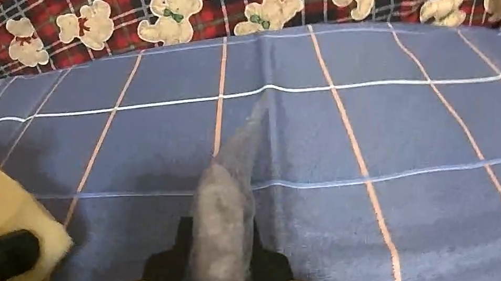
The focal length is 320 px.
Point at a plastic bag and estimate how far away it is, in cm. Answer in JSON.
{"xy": [223, 209], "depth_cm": 9.6}
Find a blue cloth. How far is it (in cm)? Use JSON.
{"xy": [427, 171], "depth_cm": 16.2}
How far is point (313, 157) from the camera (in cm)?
18.7
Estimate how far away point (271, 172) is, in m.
0.184
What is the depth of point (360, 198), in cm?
16.0
